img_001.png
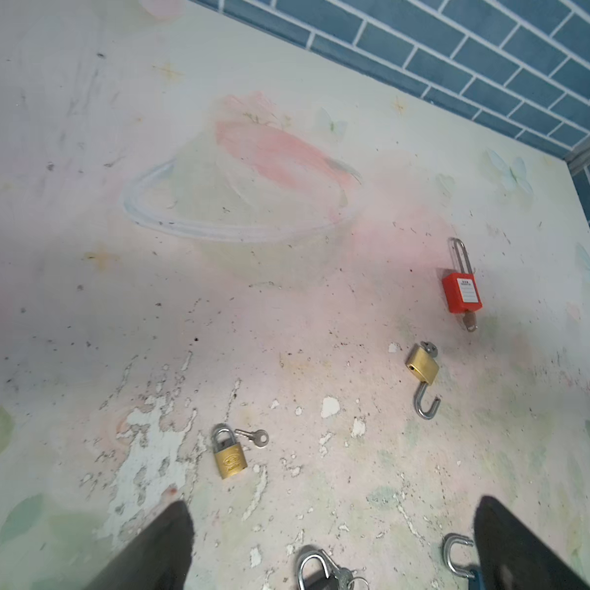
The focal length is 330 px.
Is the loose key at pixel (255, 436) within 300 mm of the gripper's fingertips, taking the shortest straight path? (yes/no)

Yes.

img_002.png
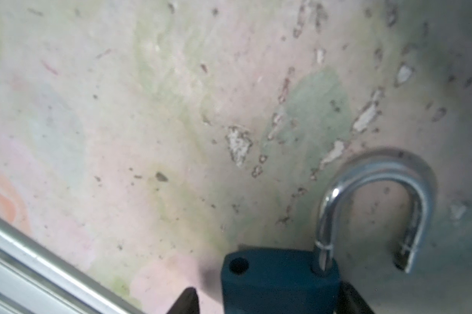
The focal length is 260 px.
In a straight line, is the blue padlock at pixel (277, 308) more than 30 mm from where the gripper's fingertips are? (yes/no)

No.

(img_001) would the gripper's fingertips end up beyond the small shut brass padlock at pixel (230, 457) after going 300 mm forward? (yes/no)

Yes.

